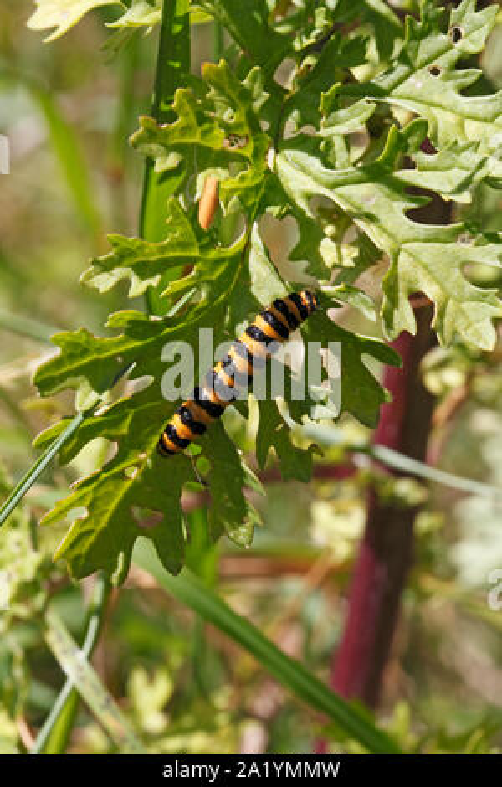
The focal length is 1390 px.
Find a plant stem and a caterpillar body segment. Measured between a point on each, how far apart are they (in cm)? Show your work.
Plant stem: pixel (390, 521), depth ≈ 21.1 cm
Caterpillar body segment: pixel (235, 370), depth ≈ 15.4 cm
Offset across the image ≈ 3.2 cm
Depth offset = 21.1 − 15.4 = 5.7 cm
Total distance = √(offset across the image² + depth offset²) = √(3.2² + 5.7²) = 6.5 cm
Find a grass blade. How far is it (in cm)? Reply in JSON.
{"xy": [265, 650], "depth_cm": 18.7}
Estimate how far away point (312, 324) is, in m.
0.157
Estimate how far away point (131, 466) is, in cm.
16.0
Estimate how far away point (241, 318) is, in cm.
15.5
